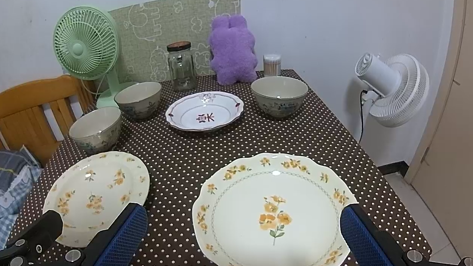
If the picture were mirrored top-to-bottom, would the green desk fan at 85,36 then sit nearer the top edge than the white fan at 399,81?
no
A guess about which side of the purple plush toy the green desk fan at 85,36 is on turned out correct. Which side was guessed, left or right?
left
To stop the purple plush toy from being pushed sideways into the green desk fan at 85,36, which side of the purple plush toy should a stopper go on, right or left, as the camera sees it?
left
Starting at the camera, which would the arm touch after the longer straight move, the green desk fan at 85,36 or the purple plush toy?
the purple plush toy
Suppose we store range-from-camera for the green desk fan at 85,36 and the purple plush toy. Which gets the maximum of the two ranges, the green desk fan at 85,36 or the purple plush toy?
the purple plush toy
